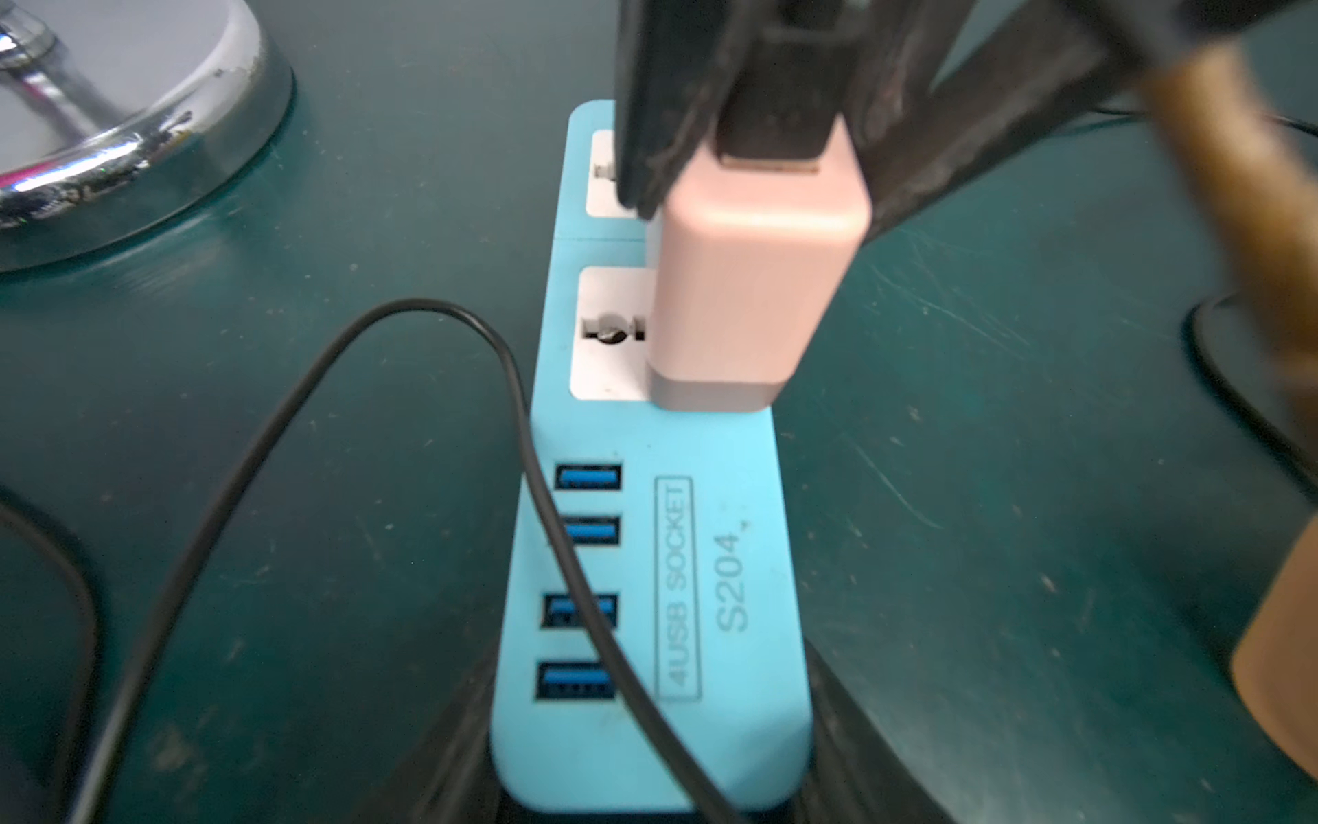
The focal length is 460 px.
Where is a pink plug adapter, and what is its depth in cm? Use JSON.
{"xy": [757, 230], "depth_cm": 5.7}
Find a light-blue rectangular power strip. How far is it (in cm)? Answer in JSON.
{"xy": [688, 568], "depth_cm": 7.6}
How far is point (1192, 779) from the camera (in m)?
0.088
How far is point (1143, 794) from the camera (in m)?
0.087
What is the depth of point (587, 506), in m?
0.080
